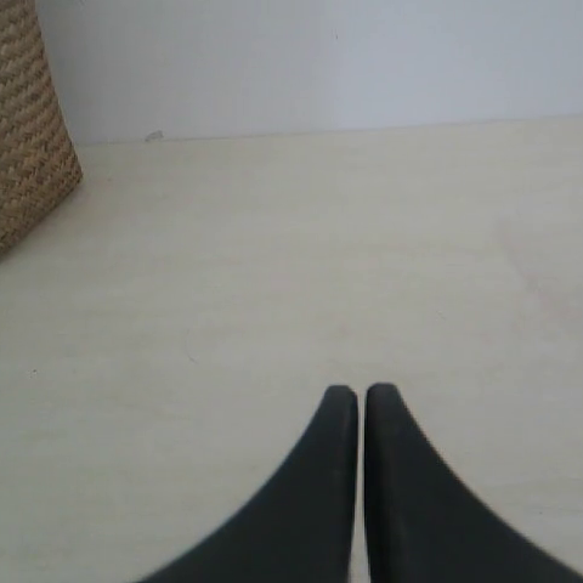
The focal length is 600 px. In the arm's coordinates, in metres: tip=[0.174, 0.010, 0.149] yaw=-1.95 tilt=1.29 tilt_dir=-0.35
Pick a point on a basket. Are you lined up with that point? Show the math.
Basket: pixel (16, 134)
Going straight down, the gripper lands: below the picture
Error right in the picture ≈ -0.268 m
Error up in the picture ≈ 0.349 m
Picture right, in the arm's axes = (cos(yaw), sin(yaw)) = (cos(-1.95), sin(-1.95)) = (-0.370, -0.929)
Picture up, in the arm's axes = (-sin(yaw), cos(yaw)) = (0.929, -0.370)
Move = error right × picture right + error up × picture up = -0.268 × (-0.370, -0.929) + 0.349 × (0.929, -0.370) = (0.423, 0.120) m
New position = tip + move = (0.174, 0.010) + (0.423, 0.120) = (0.597, 0.130) m
Length of the move = √(0.423² + 0.120²) = 0.440 m
Lined up (within 0.02 m)? 0.440 ≥ 0.02, so no
